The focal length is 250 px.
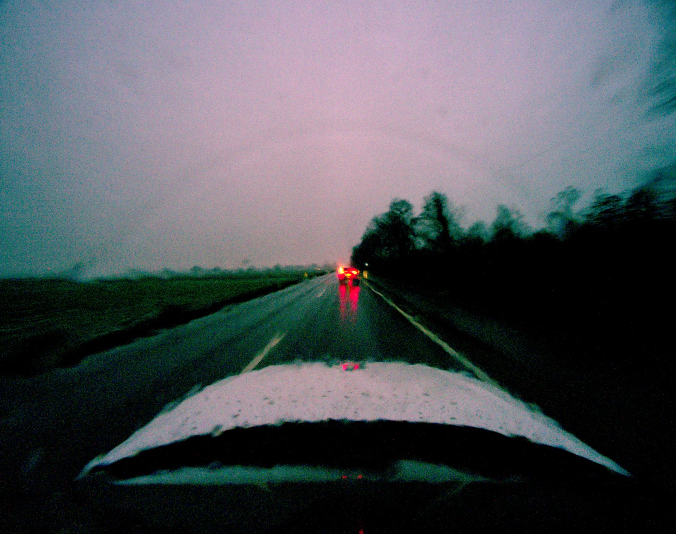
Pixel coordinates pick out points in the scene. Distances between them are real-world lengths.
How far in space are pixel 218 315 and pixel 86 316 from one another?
44.2 ft

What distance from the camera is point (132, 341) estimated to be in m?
6.31

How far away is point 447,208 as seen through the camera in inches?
1155

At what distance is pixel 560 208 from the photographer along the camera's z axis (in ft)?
119

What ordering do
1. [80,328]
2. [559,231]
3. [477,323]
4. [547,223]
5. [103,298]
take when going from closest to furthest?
[477,323]
[547,223]
[559,231]
[80,328]
[103,298]

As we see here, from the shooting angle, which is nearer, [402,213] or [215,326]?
[215,326]

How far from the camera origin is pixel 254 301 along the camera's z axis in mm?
13161

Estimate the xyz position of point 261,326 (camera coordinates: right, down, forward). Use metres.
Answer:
(-2.21, 1.63, 6.88)

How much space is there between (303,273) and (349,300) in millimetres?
14637

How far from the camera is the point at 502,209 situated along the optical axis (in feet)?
149

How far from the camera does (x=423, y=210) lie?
2954 cm

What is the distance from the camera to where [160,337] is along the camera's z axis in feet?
22.1

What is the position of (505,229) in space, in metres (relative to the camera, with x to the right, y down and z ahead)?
(28.71, -6.33, 44.78)

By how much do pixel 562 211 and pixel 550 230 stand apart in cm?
3691

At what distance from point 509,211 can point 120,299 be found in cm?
5611

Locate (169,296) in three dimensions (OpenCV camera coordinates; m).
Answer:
(-19.77, 3.55, 28.90)

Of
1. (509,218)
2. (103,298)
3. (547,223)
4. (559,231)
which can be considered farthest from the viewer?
(509,218)

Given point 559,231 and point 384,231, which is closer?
point 559,231

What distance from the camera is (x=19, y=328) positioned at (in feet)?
43.6

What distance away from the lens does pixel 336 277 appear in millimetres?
23151

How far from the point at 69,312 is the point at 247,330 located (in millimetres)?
21561

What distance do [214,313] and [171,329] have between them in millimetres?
2944

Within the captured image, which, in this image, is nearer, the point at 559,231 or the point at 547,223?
the point at 547,223
